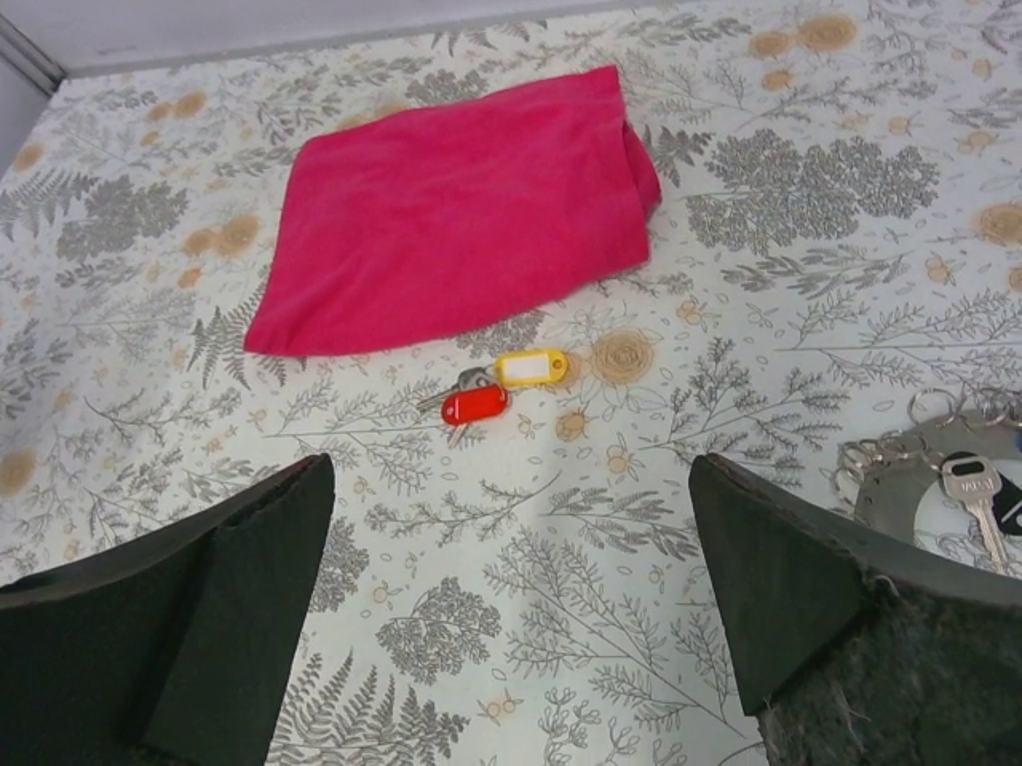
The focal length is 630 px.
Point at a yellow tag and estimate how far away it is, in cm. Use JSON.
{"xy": [540, 366], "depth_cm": 40.5}
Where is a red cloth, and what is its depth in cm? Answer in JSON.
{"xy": [435, 222], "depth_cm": 46.4}
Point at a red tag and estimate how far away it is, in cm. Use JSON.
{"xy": [484, 402], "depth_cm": 40.1}
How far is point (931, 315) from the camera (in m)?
0.358
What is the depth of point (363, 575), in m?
0.387
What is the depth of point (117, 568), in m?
0.081
